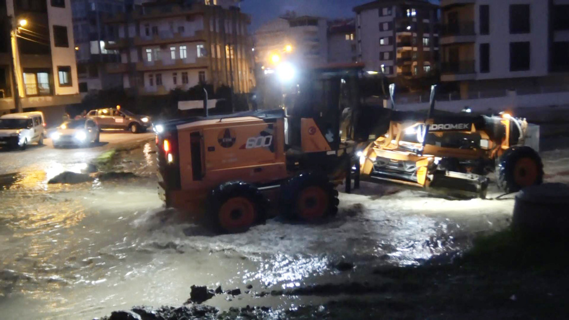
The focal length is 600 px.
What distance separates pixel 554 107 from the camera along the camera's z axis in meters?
40.8

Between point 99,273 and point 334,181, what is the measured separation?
5.68 meters

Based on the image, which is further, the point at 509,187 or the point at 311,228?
the point at 509,187

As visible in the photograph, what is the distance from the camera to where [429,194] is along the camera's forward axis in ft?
46.6

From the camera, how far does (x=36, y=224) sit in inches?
518

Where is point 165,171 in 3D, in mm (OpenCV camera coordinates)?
(-2350, 234, 11781)

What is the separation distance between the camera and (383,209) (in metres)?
12.8

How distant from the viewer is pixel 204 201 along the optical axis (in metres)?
11.5

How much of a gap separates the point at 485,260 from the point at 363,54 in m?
69.2

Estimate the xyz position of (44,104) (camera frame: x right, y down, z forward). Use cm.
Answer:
(-1767, -408, 4397)

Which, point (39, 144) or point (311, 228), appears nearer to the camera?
point (311, 228)

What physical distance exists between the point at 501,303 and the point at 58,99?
44.0 meters

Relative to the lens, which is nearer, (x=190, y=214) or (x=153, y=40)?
(x=190, y=214)

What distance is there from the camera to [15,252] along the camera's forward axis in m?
10.9

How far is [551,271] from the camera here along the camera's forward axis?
26.9 ft

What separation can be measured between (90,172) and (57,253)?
35.0 ft

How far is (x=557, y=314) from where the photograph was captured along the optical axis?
6.79 m

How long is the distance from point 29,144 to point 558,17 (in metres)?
40.2

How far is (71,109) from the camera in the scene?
56812 millimetres

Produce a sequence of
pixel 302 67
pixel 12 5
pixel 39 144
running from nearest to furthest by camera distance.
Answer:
pixel 302 67 → pixel 39 144 → pixel 12 5

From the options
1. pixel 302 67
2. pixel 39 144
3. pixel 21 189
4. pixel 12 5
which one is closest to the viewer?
pixel 302 67

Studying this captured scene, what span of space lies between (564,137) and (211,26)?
1620 inches

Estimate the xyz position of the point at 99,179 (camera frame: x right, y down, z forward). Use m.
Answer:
(-5.94, 0.64, 19.17)
